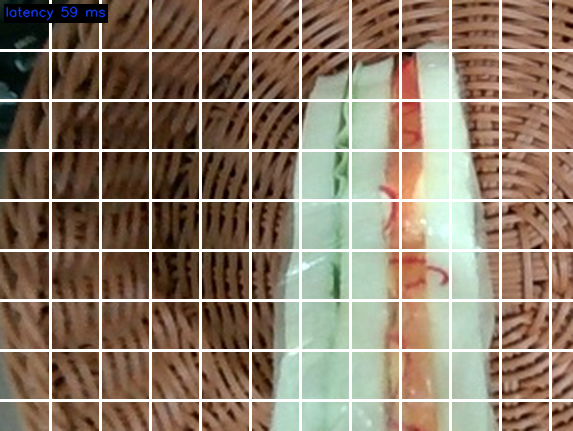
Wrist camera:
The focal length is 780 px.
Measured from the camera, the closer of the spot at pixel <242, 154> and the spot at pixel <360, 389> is the spot at pixel <360, 389>.
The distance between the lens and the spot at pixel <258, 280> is 10.9 inches.
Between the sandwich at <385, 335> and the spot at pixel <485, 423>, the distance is 1.2 inches.
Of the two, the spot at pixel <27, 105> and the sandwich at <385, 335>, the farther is the spot at pixel <27, 105>.
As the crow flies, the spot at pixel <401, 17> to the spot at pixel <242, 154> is 2.8 inches.
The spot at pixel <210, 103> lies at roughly 10.9 inches from the camera.
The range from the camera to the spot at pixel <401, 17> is 10.1 inches.
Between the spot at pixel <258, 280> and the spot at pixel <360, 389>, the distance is 4.2 inches.
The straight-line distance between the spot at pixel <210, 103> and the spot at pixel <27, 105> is 2.3 inches.
